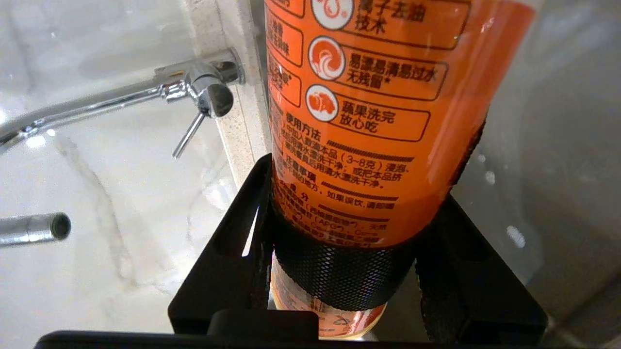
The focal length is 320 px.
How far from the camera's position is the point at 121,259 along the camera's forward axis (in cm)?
61.2

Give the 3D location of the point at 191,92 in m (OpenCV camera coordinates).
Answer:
(-0.148, -0.107, 0.388)

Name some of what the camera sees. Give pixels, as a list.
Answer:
- bottle (369, 97)

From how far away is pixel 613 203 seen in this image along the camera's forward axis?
0.294 m

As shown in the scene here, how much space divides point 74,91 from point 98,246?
303mm

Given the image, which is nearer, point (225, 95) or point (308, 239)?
point (308, 239)

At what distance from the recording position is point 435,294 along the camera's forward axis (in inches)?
3.08

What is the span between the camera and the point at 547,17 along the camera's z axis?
0.283 m

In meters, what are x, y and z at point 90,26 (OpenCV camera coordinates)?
(-0.264, -0.183, 0.373)

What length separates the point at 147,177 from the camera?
53.4 cm

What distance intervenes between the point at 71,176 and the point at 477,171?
593mm

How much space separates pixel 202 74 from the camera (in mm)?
380

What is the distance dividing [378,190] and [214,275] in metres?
0.040

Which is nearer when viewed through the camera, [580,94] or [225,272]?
[225,272]

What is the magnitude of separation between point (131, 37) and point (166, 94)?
88mm

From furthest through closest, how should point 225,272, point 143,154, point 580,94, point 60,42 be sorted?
point 143,154
point 60,42
point 580,94
point 225,272

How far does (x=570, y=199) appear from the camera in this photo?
329mm

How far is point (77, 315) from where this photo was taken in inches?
25.19
